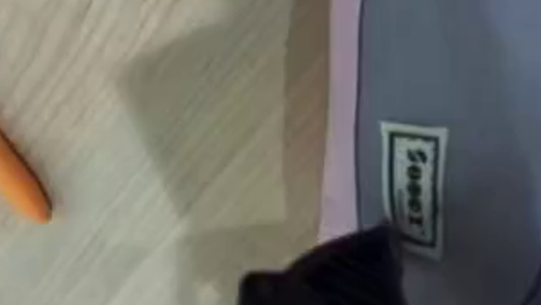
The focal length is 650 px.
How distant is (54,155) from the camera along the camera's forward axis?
0.23m

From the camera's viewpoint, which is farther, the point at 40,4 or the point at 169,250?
the point at 169,250

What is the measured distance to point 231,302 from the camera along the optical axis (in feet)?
0.82

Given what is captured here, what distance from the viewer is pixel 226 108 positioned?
0.768ft

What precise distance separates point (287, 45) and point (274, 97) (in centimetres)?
1.9

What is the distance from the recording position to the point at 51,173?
0.23m

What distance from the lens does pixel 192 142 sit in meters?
0.23

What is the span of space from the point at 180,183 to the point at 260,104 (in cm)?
4.0

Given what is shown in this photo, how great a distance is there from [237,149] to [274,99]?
0.02 meters

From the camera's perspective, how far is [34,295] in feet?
0.78

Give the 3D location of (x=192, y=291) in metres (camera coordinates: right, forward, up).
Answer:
(-0.029, 0.247, -0.053)

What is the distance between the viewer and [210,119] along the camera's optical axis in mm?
234

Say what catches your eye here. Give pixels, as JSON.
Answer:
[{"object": "bag", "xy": [522, 78]}]

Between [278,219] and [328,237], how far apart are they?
20 mm

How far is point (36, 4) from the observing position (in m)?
0.22

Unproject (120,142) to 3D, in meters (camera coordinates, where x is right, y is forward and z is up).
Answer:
(-0.051, 0.230, 0.003)

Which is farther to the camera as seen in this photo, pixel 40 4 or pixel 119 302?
pixel 119 302
